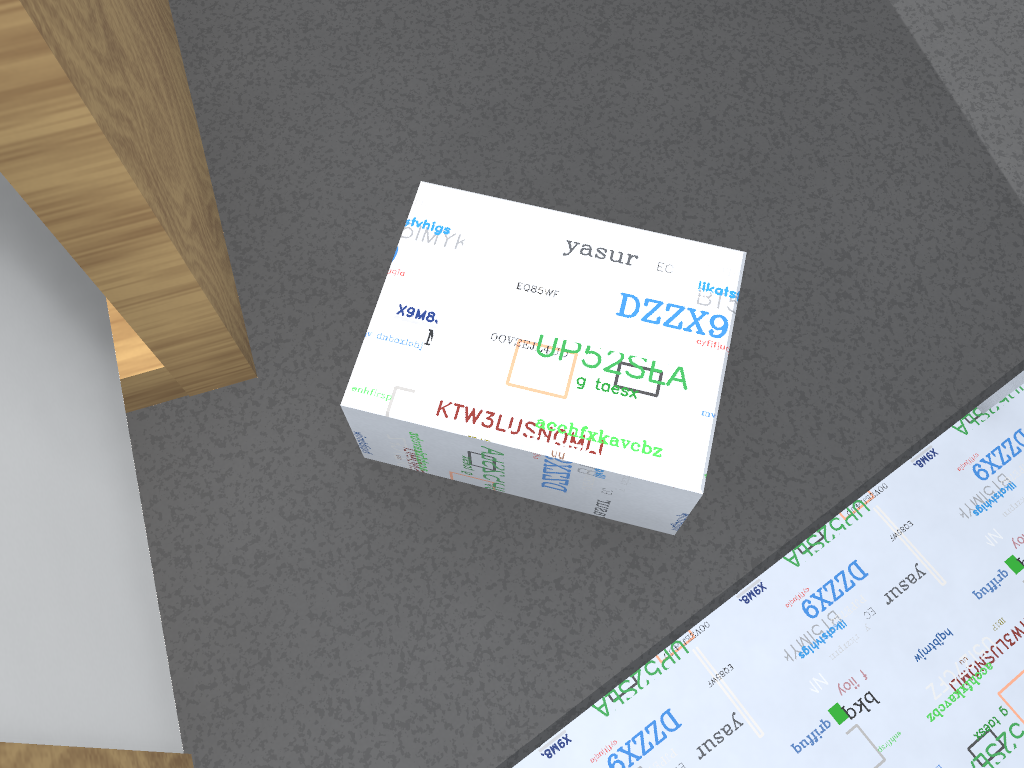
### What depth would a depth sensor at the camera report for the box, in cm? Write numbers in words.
nineteen centimetres

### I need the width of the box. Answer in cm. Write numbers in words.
eight centimetres

